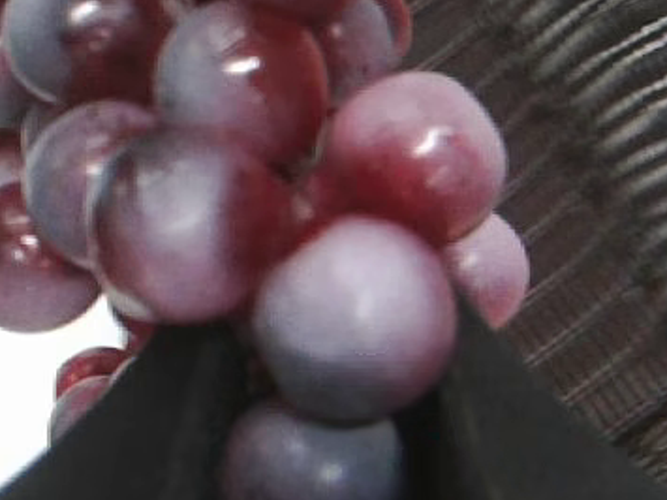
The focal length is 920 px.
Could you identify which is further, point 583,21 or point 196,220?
point 583,21

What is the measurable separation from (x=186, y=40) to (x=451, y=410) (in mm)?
49

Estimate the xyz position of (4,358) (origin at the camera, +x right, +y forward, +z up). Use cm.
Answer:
(-12.2, 35.1, -3.9)

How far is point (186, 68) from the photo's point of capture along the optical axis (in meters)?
0.100

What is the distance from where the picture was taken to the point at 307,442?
0.093 metres

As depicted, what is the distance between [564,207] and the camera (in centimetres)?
36.6

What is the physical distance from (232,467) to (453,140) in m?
0.041

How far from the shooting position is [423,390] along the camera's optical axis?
0.090m

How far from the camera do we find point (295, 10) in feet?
0.336

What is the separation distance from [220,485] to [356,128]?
40 millimetres

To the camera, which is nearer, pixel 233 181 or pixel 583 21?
pixel 233 181

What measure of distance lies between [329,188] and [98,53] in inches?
1.33

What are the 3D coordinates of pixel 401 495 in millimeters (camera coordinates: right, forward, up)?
(7, 96, -24)

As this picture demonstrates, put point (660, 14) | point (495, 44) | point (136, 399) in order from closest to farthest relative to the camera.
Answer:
point (136, 399) → point (660, 14) → point (495, 44)

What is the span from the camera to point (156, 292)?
91mm

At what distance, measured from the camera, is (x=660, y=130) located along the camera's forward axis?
342 mm

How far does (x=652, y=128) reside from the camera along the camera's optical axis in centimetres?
34.3

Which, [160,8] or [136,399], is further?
[160,8]

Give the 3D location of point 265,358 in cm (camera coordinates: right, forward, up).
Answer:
(-0.7, 9.4, -1.1)

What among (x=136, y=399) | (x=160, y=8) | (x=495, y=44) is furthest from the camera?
(x=495, y=44)

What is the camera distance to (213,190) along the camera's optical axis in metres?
0.090

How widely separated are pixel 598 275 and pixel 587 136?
0.055 metres

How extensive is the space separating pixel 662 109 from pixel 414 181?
269 mm
